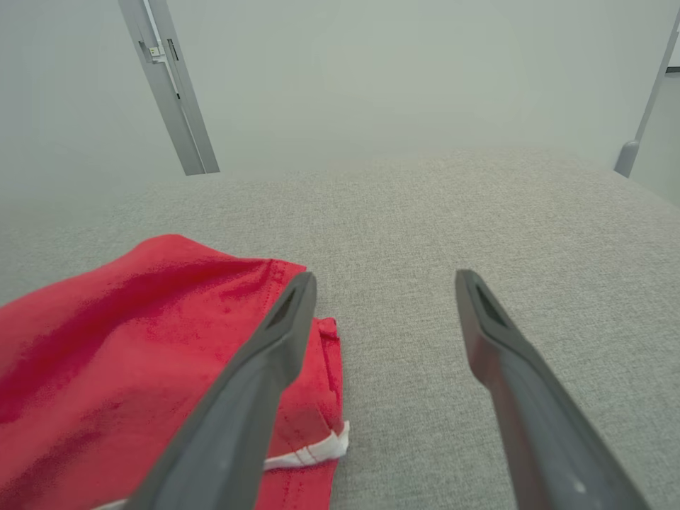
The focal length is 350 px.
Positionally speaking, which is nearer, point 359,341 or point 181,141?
point 359,341

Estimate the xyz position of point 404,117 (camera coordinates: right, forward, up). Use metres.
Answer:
(0.136, 0.721, 0.286)

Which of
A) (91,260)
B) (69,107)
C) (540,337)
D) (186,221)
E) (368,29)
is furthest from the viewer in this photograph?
(69,107)

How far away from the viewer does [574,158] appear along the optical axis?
0.419 meters

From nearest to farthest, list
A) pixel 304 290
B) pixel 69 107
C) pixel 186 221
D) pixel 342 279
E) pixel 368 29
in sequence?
pixel 304 290, pixel 342 279, pixel 186 221, pixel 368 29, pixel 69 107

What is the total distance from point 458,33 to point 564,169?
1.320 ft

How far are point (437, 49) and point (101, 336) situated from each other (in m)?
0.697

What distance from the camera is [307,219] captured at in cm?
32.3

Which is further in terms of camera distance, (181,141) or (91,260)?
(181,141)

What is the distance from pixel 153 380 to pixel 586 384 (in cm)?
23.0

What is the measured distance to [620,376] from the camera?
0.177m

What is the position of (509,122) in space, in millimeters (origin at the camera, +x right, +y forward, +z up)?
(370, 730, 290)

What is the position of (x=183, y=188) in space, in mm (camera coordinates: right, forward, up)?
(-178, 415, 75)

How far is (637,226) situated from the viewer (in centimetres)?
28.2

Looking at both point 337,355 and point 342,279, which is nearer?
point 337,355

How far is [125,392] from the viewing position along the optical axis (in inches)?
7.32

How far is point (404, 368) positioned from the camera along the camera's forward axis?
0.195 metres

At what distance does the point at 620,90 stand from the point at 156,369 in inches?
37.79

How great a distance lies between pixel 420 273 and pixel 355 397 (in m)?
0.103

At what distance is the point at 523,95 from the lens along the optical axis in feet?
2.292

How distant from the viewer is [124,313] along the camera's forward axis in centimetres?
21.9

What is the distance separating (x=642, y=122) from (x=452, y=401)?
933 millimetres

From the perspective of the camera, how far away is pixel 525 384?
0.218 ft
